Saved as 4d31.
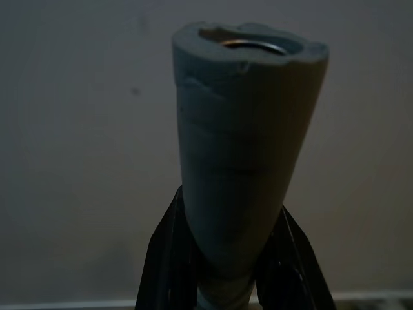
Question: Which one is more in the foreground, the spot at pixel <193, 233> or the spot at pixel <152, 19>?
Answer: spot at pixel <193, 233>

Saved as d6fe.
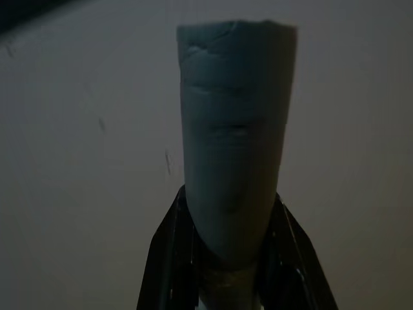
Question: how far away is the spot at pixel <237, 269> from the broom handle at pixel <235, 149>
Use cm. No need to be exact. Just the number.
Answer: 4

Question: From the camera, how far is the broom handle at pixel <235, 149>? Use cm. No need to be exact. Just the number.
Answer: 6

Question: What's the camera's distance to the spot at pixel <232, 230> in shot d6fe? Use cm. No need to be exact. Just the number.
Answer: 7

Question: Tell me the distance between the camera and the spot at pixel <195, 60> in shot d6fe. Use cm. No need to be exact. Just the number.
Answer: 6

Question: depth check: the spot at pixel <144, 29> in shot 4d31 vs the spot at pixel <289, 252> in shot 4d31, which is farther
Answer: spot at pixel <144, 29> in shot 4d31

